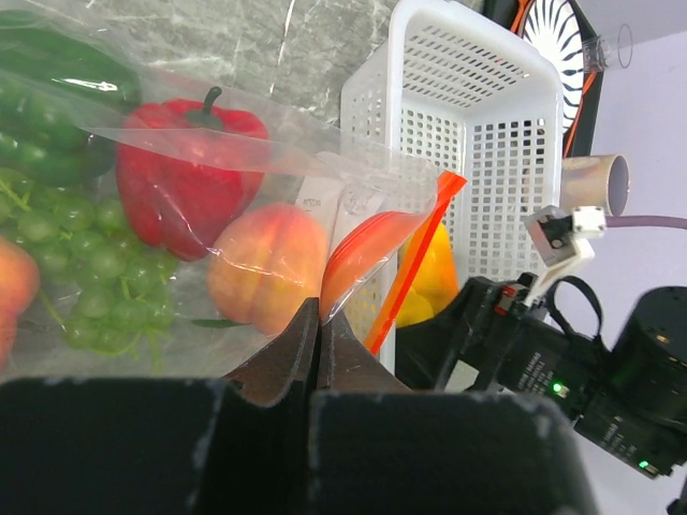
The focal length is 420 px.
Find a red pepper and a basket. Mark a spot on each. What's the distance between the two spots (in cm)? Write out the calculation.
Red pepper: at (179, 201), depth ≈ 23.5 cm
Basket: at (454, 91), depth ≈ 42.8 cm
Gap in the image plane ≈ 24.9 cm
Depth gap = 42.8 − 23.5 = 19.3 cm
Straight-line distance = √(gap in the image plane² + depth gap²) = √(24.9² + 19.3²) = 31.5 cm
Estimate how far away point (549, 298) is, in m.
0.311
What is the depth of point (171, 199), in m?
0.234
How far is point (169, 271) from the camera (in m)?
0.263
